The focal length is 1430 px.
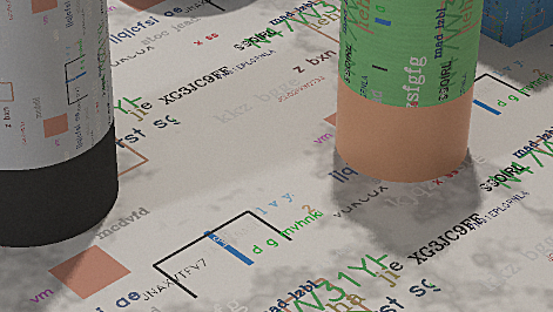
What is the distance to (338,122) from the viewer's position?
63.7cm

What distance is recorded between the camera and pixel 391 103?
605 millimetres

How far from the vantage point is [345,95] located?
622 millimetres

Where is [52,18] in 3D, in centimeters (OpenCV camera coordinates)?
(-8.4, -5.2, 53.2)

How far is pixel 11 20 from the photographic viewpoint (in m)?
0.525

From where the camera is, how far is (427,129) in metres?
0.613

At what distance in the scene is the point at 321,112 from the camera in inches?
26.46

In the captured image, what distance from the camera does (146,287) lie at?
57.0 centimetres

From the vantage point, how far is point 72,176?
577 mm

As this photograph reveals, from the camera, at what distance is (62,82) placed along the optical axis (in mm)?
550

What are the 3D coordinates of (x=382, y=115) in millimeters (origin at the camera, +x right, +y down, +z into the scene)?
(45, -17, 610)
